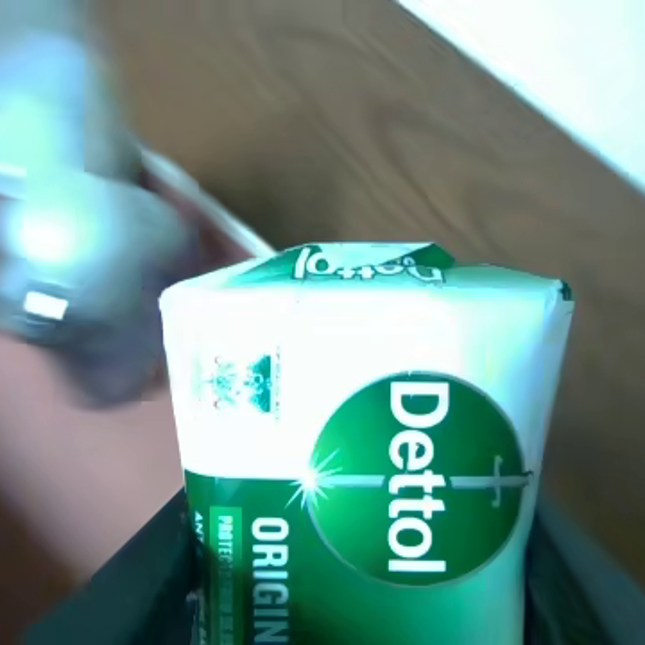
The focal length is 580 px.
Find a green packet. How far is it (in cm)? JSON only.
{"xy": [364, 355], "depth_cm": 6.9}
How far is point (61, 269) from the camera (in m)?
0.206
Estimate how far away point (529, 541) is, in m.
0.076
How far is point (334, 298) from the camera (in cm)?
6.9
